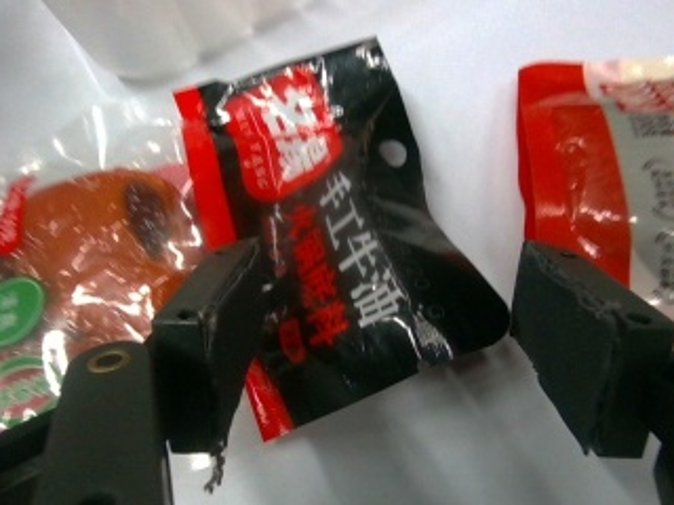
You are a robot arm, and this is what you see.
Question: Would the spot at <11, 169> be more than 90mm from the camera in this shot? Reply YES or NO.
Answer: YES.

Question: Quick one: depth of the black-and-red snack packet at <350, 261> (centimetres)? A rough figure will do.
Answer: 10cm.

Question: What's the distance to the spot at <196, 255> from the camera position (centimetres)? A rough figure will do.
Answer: 12cm.

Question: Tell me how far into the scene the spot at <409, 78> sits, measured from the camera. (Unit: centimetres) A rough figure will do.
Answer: 16cm.

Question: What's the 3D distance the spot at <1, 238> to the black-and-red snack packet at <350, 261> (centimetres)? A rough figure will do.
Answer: 9cm.

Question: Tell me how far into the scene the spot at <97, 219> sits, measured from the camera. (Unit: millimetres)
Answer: 120mm.

